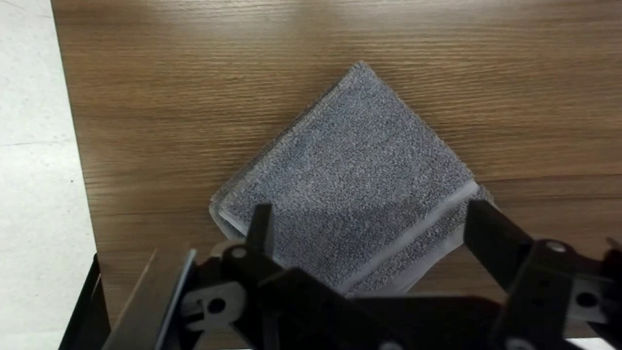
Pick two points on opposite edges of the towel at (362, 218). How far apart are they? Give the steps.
Physical span ~ 18.4 cm
Endpoints: (282, 132), (418, 278)
Span in the image = sqrt((418 - 282)**2 + (278 - 132)**2) = 200 px
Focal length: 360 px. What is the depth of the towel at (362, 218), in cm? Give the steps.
Distance = focal length * physical span / span in the image = 360 * 18.4 / 200 = 33.1 cm
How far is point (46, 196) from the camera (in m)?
1.039
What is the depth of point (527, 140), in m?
0.309
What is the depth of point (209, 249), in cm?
33.5
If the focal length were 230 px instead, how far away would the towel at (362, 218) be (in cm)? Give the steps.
Distance = focal length * physical span / span in the image = 230 * 18.4 / 200 = 21.2 cm
